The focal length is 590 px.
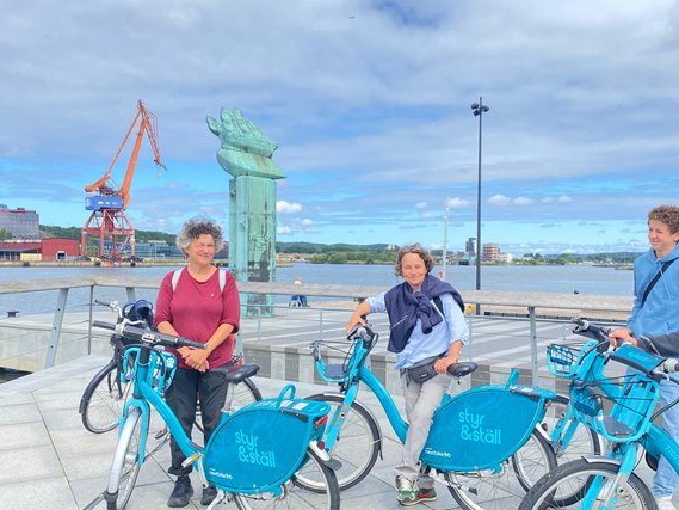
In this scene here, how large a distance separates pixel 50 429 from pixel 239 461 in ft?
8.94

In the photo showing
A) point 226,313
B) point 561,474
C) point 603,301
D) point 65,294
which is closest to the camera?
point 561,474

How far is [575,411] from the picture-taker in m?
2.48

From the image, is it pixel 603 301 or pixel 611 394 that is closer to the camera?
pixel 611 394

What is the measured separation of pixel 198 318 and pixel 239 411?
733mm

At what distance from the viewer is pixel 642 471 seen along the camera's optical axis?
382 cm

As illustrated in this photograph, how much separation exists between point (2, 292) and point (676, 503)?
5.49m

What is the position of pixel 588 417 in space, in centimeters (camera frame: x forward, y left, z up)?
(236, -102, -66)

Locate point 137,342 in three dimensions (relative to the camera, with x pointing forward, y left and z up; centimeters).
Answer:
(319, 104, -45)

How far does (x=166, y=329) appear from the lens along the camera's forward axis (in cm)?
341

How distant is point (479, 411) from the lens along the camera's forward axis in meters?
2.97

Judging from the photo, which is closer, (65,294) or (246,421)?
(246,421)

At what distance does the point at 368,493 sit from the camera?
349 centimetres

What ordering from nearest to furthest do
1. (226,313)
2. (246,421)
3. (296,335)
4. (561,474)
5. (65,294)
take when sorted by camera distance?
(561,474)
(246,421)
(226,313)
(65,294)
(296,335)

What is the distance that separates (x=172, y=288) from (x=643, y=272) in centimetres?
264

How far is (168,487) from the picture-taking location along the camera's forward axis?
371cm

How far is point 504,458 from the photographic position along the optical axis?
2891 mm

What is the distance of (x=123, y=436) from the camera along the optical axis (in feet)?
10.1

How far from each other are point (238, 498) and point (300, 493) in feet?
1.00

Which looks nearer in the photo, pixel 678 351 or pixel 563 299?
pixel 678 351

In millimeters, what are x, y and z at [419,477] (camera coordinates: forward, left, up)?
(3165, -429, -1184)

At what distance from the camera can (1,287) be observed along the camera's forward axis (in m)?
5.60

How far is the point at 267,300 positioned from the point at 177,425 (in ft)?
52.9
